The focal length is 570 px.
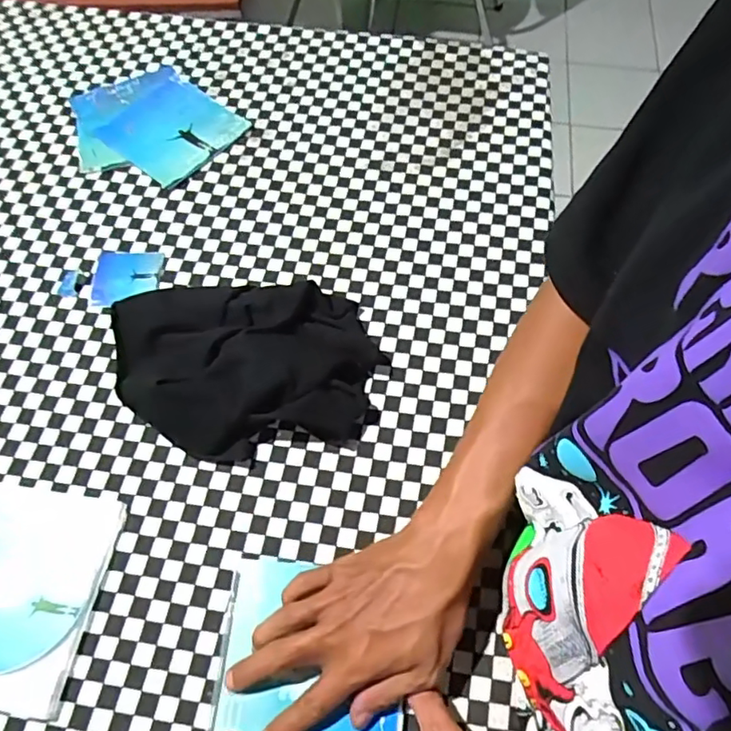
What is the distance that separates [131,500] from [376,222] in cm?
34.2

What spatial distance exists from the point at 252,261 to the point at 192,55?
34.4 centimetres

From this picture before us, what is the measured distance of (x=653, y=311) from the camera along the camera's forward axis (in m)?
0.252

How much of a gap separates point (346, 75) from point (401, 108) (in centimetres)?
9.0

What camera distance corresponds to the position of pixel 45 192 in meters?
0.613

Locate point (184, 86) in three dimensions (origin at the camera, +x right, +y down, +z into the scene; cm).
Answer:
(-21.3, -32.8, 67.6)

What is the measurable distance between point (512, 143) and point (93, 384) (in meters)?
0.491

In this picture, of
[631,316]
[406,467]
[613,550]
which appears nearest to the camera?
[613,550]

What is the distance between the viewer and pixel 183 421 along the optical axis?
461mm

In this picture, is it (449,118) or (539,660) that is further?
(449,118)

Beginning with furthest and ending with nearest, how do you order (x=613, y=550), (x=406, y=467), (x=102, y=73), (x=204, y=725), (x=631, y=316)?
(x=102, y=73)
(x=406, y=467)
(x=204, y=725)
(x=631, y=316)
(x=613, y=550)

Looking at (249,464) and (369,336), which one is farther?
(369,336)

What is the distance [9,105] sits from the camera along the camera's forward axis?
2.237 feet

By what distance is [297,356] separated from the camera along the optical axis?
1.544 ft

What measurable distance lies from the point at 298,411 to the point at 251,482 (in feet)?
0.224

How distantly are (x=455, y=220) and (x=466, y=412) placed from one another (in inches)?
8.24

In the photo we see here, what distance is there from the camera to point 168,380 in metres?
0.452

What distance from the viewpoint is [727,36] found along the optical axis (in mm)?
238

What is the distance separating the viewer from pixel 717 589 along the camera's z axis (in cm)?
18.0

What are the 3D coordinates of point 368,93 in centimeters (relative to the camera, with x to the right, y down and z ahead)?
(0.4, -31.7, 66.9)

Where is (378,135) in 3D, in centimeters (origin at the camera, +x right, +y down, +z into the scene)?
(1.4, -25.4, 63.5)

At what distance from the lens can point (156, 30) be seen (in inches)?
29.01

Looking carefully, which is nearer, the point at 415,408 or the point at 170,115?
the point at 415,408
